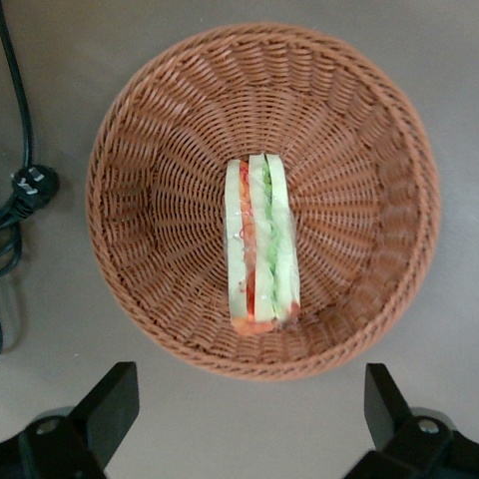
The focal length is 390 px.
Is the target, the reddish-brown wicker basket @ x=161, y=140, left or right of where the fingers are? Reply in plain English.
Compared with the jaws, the reddish-brown wicker basket @ x=161, y=140 is off to the left.
how far forward along the tool axis is the reddish-brown wicker basket @ x=161, y=140 relative to the finger tips
Use mm. Reply in plain English.
Along the gripper's pointing direction, the reddish-brown wicker basket @ x=161, y=140 lies ahead of the fingertips by 214 mm.
In the eye-in-hand camera, how far vertically is the reddish-brown wicker basket @ x=161, y=140 from the gripper's approach line (mm)? Reply in plain English.
In the gripper's frame, the reddish-brown wicker basket @ x=161, y=140 sits relative to its pointing line, up or down, at 115 mm up.
